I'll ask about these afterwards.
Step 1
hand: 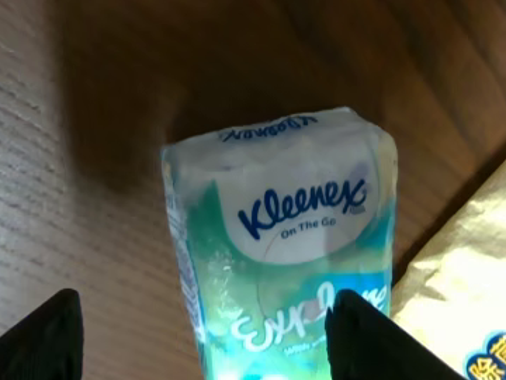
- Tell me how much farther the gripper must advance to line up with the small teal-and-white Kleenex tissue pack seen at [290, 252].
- 0.9 cm
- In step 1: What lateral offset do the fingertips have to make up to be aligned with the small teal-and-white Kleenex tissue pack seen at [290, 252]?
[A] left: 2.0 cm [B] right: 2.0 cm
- [B]
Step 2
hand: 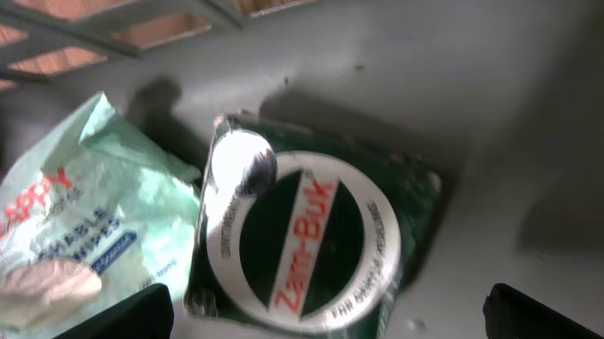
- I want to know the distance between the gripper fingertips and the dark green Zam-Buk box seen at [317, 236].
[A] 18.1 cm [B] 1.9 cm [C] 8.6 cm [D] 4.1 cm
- [B]
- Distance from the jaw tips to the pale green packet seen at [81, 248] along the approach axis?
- 1.5 cm
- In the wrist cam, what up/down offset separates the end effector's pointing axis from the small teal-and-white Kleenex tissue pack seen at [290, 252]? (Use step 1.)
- Up: 1.0 cm
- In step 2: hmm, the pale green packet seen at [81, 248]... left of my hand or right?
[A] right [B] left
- [B]
